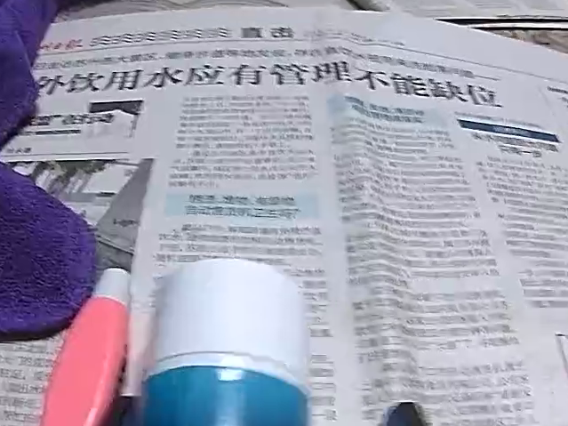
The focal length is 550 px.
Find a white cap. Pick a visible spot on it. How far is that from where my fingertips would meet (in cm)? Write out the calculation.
Where the fingertips would meet: pixel (270, 425), depth ≈ 12.9 cm
White cap: pixel (222, 311), depth ≈ 10.9 cm
Ahead = object depth − fingertip depth = 10.9 − 12.9 = -2.0 cm
Right of the fingertips ≈ -1.0 cm
Down from the fingertips ≈ -2.9 cm
Total distance = √(ahead² + right² + down²) = √((-2.0)² + (-1.0)² + (-2.9)²) = 3.7 cm
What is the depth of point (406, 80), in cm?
22.1
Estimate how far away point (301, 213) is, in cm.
17.1
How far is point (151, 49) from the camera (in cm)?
23.0
